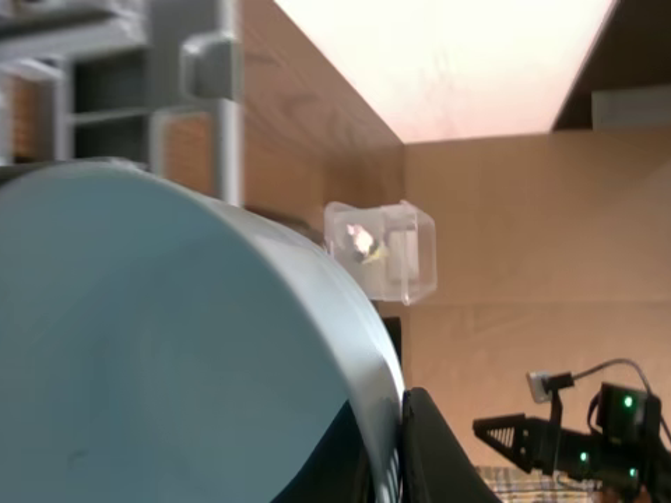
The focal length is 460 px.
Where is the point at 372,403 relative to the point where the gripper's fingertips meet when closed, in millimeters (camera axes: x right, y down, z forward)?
(-3, -8, -19)

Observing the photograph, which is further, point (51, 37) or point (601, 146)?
point (601, 146)

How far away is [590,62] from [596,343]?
2.090 ft

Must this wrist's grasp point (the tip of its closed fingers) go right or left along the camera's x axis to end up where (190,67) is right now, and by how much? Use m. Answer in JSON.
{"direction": "left", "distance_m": 0.074}

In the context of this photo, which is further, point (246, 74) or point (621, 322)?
point (621, 322)

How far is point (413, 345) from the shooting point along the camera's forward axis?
3.709 feet

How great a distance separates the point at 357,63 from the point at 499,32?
19.9 centimetres

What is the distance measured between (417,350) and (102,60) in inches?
39.84

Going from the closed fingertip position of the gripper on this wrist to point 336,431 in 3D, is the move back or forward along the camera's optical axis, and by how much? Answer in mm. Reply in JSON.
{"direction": "back", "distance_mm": 21}

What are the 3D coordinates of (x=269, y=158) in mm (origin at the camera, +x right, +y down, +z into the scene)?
(-64, -92, 460)

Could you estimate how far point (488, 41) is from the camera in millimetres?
591

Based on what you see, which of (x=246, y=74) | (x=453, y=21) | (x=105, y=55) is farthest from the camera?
(x=453, y=21)

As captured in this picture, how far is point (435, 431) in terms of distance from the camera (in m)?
0.072

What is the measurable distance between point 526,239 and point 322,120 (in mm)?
667

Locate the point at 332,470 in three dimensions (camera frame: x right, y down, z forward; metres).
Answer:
(0.000, 0.030, 0.062)

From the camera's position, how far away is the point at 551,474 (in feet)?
1.750

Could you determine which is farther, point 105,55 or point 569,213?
point 569,213

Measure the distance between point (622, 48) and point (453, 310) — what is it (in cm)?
66.8

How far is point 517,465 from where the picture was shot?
53.4 cm

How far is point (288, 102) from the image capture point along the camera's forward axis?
0.507 m

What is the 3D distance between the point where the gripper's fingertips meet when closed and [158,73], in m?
0.192

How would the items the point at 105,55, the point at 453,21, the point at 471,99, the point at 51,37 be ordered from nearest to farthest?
1. the point at 51,37
2. the point at 105,55
3. the point at 453,21
4. the point at 471,99

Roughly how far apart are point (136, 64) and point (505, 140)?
1.004 m

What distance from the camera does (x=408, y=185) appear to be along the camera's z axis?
1.139 metres

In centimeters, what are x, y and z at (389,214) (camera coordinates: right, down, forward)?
(6.9, -4.6, 56.7)

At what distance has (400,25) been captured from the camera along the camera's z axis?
540 millimetres

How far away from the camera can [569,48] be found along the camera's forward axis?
0.620m
